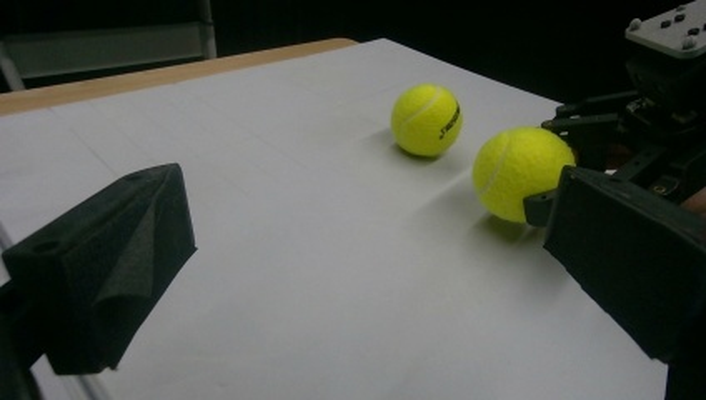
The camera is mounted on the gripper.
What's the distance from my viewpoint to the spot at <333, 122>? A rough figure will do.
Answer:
39 cm.
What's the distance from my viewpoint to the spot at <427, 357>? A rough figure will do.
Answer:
19 cm.
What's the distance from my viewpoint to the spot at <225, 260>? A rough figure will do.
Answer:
22 cm.
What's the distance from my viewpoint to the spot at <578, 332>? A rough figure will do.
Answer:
22 cm.
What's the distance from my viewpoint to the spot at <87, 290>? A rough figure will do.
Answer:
6 cm.
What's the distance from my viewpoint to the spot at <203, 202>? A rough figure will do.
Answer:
26 cm.
